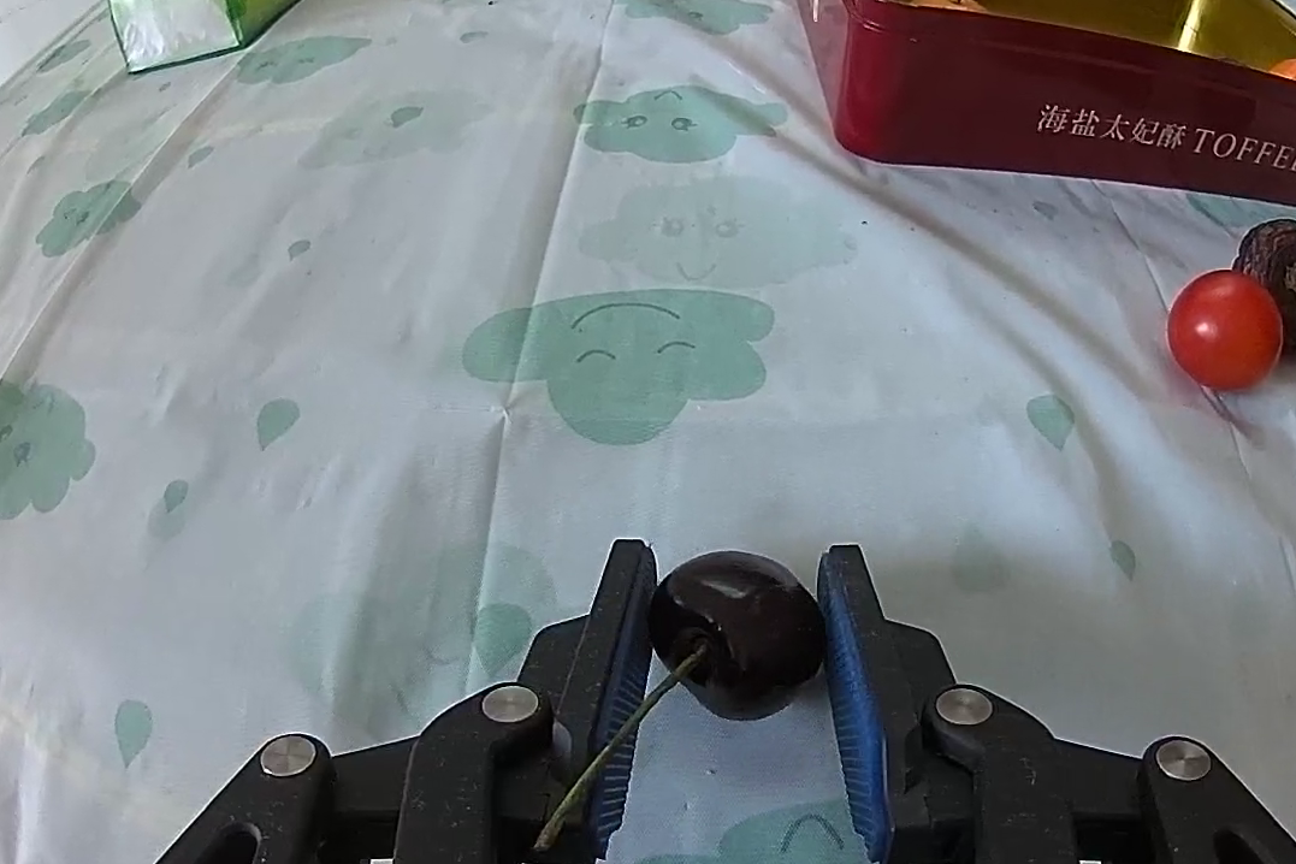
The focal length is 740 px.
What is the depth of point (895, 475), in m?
0.146
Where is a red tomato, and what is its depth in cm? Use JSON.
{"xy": [1226, 325], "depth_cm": 14.8}
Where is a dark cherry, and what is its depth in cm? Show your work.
Location: (745, 608)
Opposite edges: (693, 670), (792, 575)
Span in pixels = sqrt((792 - 693)^2 + (670 - 575)^2) = 137 px
Physical span ≈ 2.1 cm
Distance from the camera = focal length * physical span / span in pixels = 740 * 2.1 / 137 = 11.3 cm
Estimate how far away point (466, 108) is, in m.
0.233
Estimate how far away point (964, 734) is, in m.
0.073
